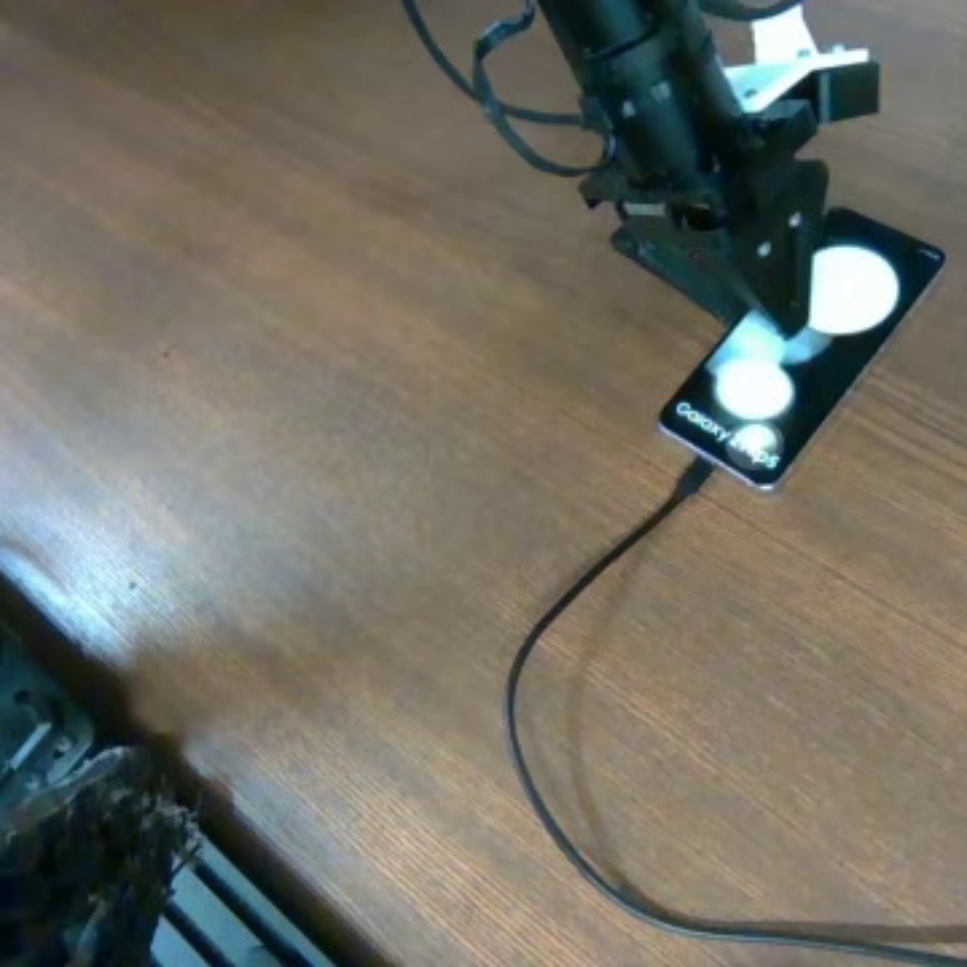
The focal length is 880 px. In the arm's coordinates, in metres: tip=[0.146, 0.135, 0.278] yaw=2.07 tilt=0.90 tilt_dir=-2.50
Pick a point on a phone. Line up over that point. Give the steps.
Phone: at (748, 412)
Going straight down, the gripper lands at: (723, 884)
Offset right in the picture ≈ 0.024 m
Offset up in the picture ≈ 0.216 m
Picture right, in the arm's axes = (cos(yaw), sin(yaw)) = (cos(2.07), sin(2.07)) = (-0.479, 0.878)
Picture up, in the arm's axes = (-sin(yaw), cos(yaw)) = (-0.878, -0.479)
Move = offset right × picture right + offset up × picture up = 0.024 × (-0.479, 0.878) + 0.216 × (-0.878, -0.479) = (-0.201, -0.082) m
New position = tip + move = (0.146, 0.135) + (-0.201, -0.082) = (-0.055, 0.053) m
Distance to move = √((-0.201)² + (-0.082)²) = 0.217 m
Lined up already (within 0.02 m)? 0.217 ≥ 0.02, so no
